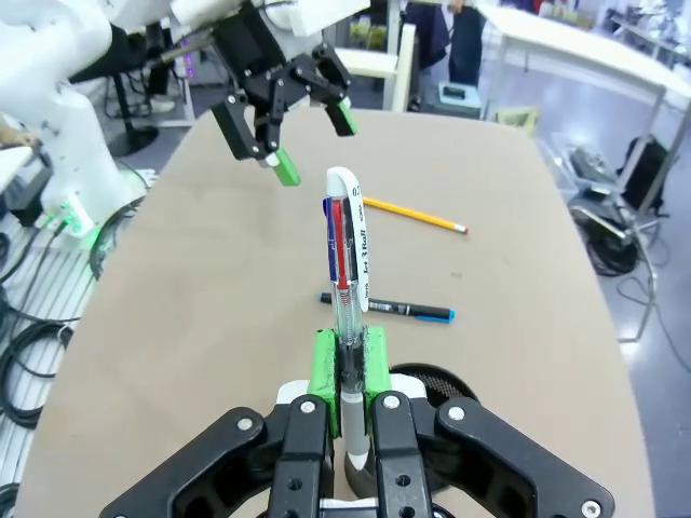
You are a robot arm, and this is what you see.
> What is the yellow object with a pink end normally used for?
It is normally used for writing or drawing, and its pink end is for rubbing out marks.
> What is the depth value of point column 638, row 33? I need it in cm.
295.2
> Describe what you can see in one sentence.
My gripper is holding a multicolour pen upright over a beige table with other writing tools lying on it, while another robot arm reaches in from the upper left.
> Tell me the distance from the camera to the pencil @ column 416, row 216. I need it in cm.
46.3
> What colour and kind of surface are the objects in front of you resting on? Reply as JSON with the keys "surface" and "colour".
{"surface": "tabletop", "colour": "beige"}
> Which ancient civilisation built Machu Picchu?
Machu Picchu was built by the Inca civilisation.
